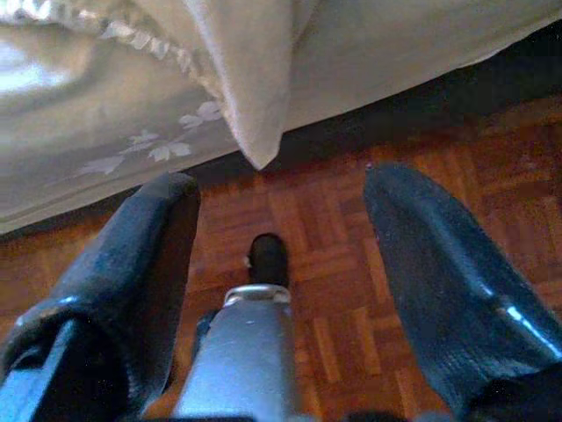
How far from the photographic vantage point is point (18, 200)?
37.5 centimetres

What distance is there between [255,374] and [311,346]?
1.718 feet

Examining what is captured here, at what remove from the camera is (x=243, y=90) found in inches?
7.55

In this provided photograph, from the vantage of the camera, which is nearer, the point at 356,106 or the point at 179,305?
the point at 179,305

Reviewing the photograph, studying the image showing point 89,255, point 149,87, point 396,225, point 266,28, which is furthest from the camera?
point 149,87

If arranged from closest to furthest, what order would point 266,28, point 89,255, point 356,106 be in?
1. point 89,255
2. point 266,28
3. point 356,106

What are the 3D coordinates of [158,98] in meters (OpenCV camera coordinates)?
(-0.096, -0.086, 0.280)

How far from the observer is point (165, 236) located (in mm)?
70

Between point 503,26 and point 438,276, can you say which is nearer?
point 438,276

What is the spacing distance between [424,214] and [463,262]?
12mm

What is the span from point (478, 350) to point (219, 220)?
645 millimetres

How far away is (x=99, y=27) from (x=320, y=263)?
546 millimetres

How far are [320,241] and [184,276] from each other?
60.2 cm

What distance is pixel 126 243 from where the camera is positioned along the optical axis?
2.48 inches

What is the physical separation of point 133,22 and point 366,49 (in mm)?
160

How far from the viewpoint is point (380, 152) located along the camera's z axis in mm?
671

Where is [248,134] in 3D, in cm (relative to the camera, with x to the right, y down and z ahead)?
(-1.9, -4.5, 21.8)

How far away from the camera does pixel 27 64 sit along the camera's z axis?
10.09 inches

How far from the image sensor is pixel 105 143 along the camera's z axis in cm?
31.7

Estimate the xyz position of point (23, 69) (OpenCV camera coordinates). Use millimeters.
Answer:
(-186, -101, 257)

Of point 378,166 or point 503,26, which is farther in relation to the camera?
point 503,26

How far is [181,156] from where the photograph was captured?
399 mm

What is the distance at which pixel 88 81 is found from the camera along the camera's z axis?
26.4cm
